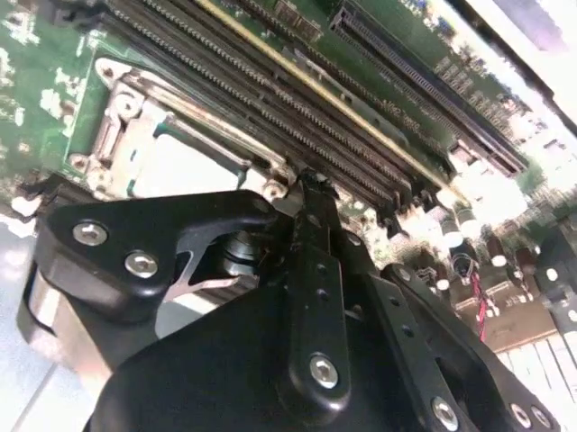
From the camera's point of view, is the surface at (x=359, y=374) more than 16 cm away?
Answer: No
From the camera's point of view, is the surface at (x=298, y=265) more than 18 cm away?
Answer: No
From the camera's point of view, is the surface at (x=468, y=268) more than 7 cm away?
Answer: Yes
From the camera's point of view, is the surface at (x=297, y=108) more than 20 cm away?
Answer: No
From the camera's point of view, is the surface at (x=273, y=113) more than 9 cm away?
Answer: Yes
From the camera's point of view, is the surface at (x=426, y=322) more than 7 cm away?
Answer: Yes
